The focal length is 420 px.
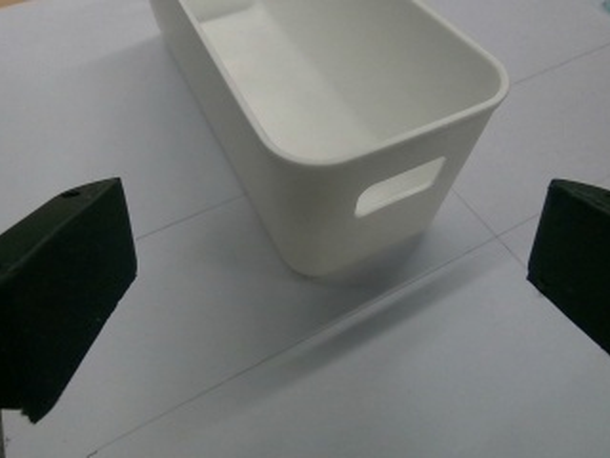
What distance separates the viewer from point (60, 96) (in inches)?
11.59

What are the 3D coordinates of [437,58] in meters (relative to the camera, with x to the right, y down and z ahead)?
(0.058, -0.075, 0.182)

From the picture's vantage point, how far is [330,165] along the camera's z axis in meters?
0.13

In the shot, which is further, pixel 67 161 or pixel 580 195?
pixel 67 161

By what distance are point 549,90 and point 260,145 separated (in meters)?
0.25

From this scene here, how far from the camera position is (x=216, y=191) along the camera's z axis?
245 millimetres

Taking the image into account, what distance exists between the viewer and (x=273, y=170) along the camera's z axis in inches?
5.61

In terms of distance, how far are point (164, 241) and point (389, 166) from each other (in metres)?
0.14

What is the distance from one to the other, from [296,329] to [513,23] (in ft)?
1.01

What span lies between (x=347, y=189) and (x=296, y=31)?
21.5 centimetres

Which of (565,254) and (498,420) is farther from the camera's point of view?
(498,420)

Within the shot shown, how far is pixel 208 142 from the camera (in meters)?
0.27

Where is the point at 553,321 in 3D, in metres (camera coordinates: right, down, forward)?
(0.120, 0.045, 0.199)

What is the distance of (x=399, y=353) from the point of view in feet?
0.63

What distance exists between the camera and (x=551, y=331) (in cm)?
19.6

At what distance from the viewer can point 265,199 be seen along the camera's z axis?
0.18 metres

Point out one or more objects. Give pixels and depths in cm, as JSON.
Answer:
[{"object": "long white bin", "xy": [321, 208], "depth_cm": 15.2}]

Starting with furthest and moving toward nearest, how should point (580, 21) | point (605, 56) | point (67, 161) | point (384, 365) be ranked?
point (580, 21)
point (605, 56)
point (67, 161)
point (384, 365)
